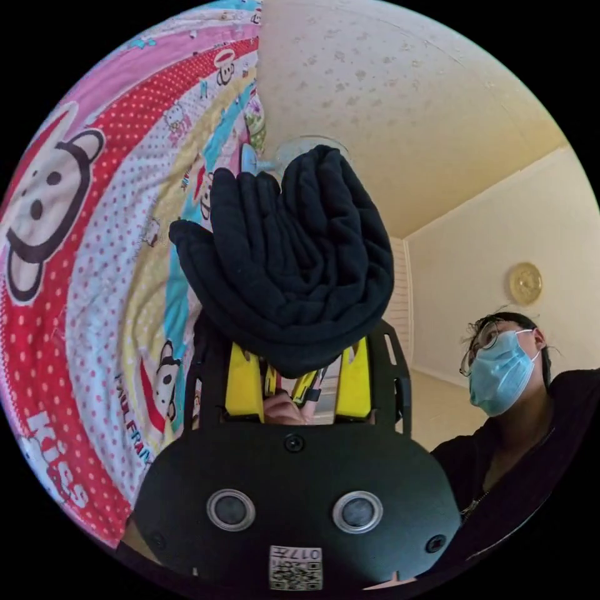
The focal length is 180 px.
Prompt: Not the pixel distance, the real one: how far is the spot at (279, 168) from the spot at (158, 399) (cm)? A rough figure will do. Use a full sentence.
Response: distance from the spot at (279, 168) to the spot at (158, 399) is roughly 132 cm

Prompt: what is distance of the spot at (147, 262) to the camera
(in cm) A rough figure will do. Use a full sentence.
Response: The range from the camera to the spot at (147, 262) is 26 cm.

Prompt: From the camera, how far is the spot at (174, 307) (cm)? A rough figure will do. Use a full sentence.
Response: The spot at (174, 307) sits 38 cm from the camera.

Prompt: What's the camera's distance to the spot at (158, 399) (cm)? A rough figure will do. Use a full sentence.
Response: The z-distance from the camera to the spot at (158, 399) is 25 cm.

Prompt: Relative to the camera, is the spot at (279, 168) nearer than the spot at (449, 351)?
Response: Yes

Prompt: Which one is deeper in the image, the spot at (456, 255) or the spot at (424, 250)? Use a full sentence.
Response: From the camera's viewpoint, the farther of the spot at (424, 250) and the spot at (456, 255) is the spot at (424, 250).

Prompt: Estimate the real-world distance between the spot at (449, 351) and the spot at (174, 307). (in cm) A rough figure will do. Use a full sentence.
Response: The spot at (174, 307) lies at a distance from the spot at (449, 351) of about 305 cm.

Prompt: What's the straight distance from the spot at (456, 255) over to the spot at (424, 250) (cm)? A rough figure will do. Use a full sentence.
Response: The 3D distance between the spot at (456, 255) and the spot at (424, 250) comes to 70 cm.

